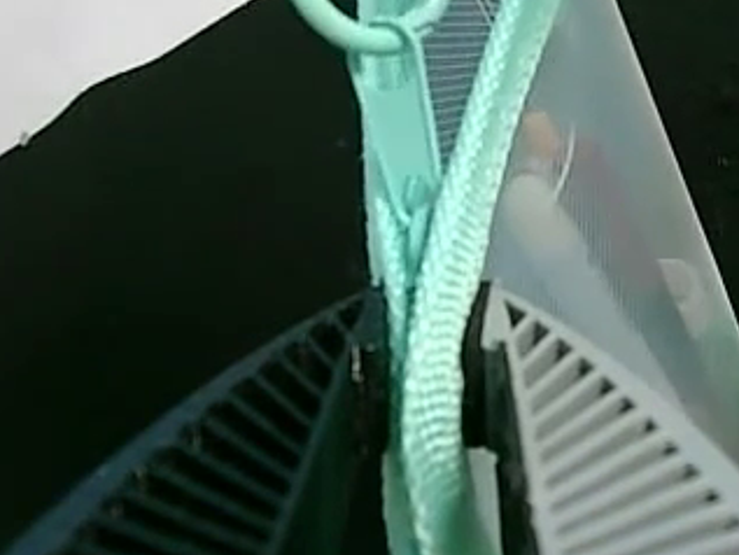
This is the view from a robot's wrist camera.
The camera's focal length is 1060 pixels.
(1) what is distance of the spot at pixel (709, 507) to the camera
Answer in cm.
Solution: Approximately 9.4 centimetres
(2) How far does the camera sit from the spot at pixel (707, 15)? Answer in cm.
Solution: Approximately 38.5 centimetres
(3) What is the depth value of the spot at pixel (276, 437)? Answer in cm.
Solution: Approximately 10.8 centimetres
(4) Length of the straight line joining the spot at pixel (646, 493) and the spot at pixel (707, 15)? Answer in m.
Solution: Approximately 0.329 metres
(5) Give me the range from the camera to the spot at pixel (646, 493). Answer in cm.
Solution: Approximately 9.6 centimetres
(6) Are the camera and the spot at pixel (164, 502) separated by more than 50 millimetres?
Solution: Yes
